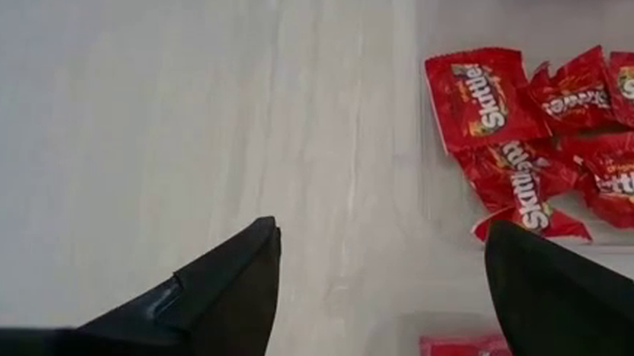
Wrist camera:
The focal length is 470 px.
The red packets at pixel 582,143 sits 12 inches from the camera.
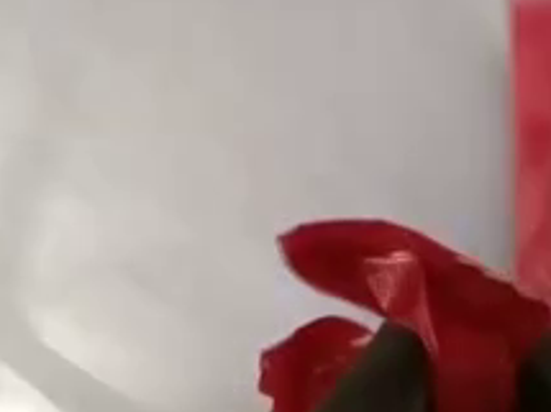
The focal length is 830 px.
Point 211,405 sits 10 inches from the camera.
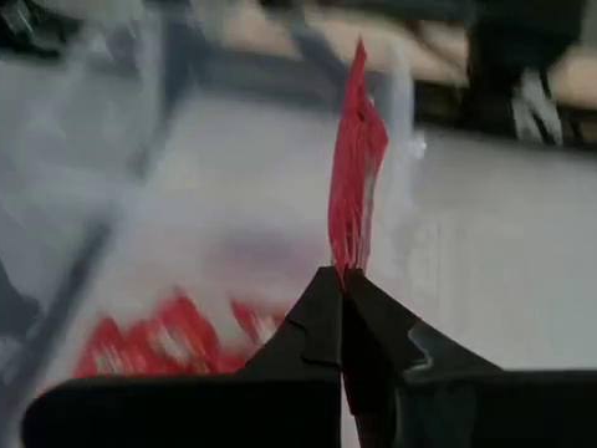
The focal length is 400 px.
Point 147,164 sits 18 inches from the camera.
